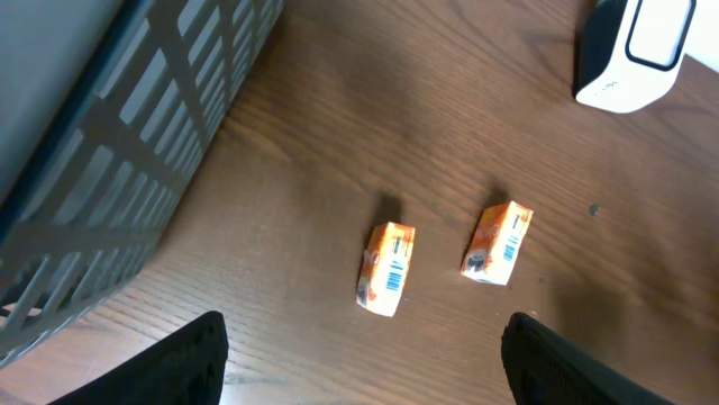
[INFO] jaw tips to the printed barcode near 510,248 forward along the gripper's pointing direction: 20.7 cm.
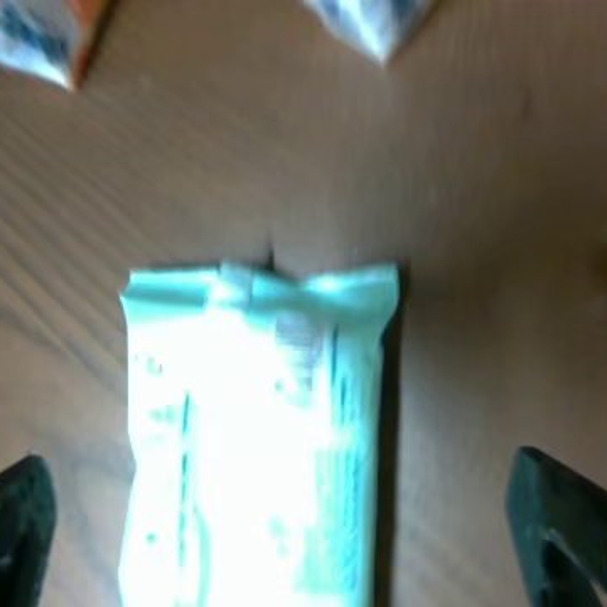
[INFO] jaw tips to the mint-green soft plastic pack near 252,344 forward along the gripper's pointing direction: 6.3 cm.
